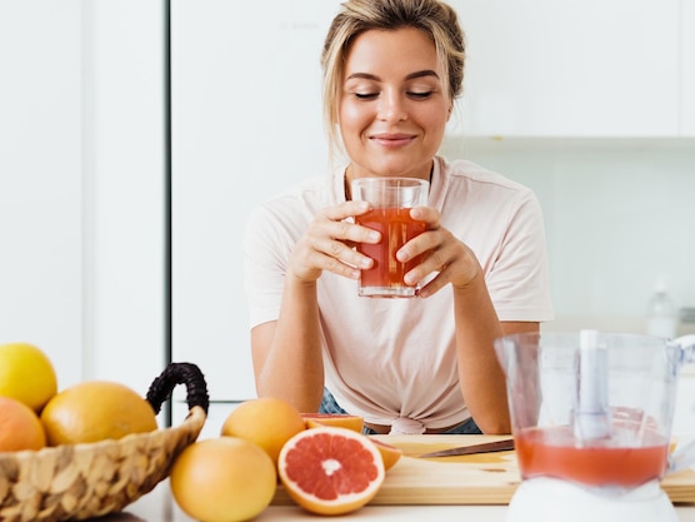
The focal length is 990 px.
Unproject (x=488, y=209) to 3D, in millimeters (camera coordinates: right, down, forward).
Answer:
(259, -94, 1814)

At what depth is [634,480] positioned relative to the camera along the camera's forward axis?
0.79m

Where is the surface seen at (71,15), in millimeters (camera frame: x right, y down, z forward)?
(-699, -622, 2500)

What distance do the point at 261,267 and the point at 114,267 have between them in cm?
86

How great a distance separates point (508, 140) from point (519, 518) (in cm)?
196

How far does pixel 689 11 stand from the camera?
262 cm

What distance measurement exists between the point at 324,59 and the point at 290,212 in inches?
11.2

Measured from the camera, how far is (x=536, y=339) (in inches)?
32.4

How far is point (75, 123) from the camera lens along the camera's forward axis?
2514 mm

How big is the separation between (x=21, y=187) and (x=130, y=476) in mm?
1884

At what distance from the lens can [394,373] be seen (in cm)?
178

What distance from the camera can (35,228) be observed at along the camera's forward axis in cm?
254

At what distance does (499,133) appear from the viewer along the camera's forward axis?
2618 millimetres

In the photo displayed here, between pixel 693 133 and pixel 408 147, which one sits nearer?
pixel 408 147

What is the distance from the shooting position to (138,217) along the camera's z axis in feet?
8.24

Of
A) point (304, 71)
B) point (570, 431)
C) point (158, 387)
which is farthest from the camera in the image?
point (304, 71)

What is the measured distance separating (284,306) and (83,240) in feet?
3.61

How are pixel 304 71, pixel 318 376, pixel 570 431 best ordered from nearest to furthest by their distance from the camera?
1. pixel 570 431
2. pixel 318 376
3. pixel 304 71

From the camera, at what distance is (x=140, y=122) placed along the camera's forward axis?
8.23ft

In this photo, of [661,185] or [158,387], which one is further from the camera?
[661,185]

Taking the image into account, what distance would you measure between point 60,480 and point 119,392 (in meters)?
0.11

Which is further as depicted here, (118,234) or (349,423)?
(118,234)

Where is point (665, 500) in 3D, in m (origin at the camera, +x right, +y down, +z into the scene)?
(0.26, 0.20, 0.81)
